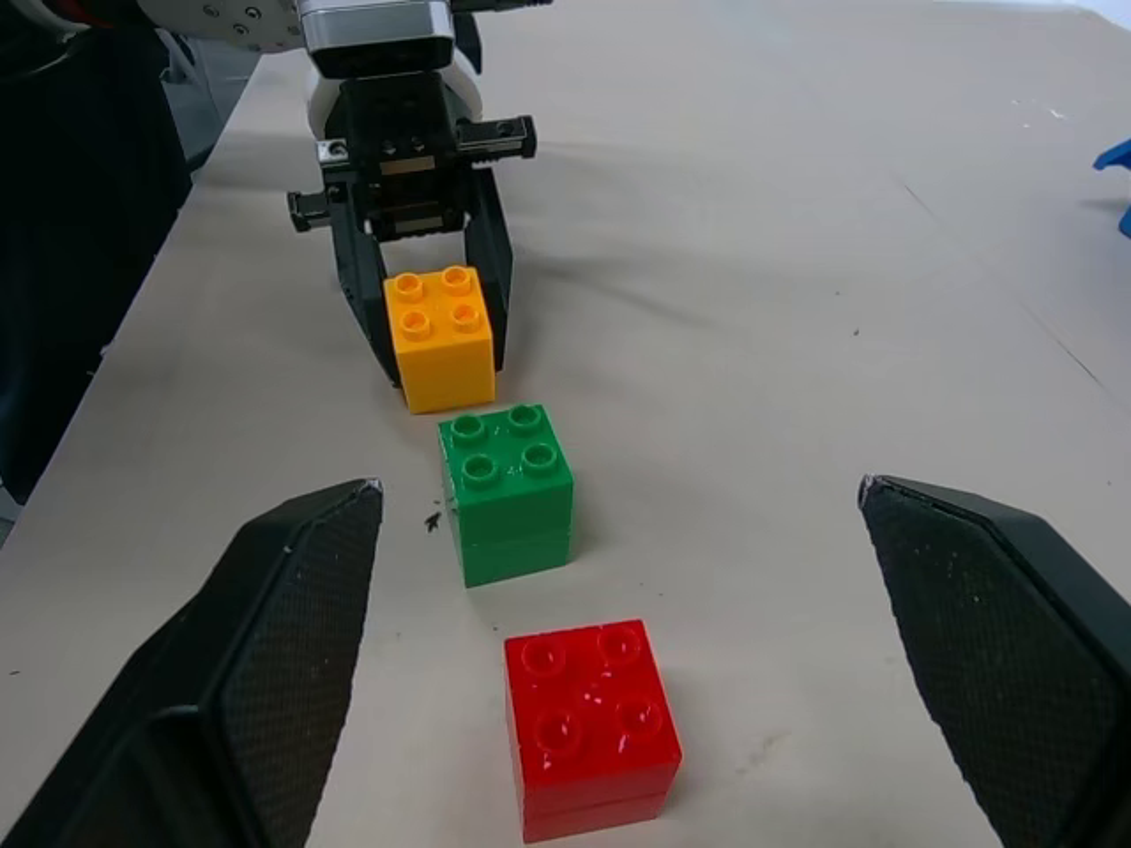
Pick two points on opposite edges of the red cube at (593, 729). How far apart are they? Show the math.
True span ≈ 3.1 cm
Edges: (516, 740), (672, 718)
Apparent span = √((672 - 516)² + (740 - 718)²) = 158 px
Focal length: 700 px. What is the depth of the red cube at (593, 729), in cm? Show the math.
Depth = focal length · true span / apparent span = 700 · 3.1 / 158 = 13.7 cm
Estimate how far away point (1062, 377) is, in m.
0.271
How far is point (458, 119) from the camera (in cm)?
25.0
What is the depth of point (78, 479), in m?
0.213
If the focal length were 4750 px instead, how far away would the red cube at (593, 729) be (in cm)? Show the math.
Depth = focal length · true span / apparent span = 4750 · 3.1 / 158 = 93.2 cm
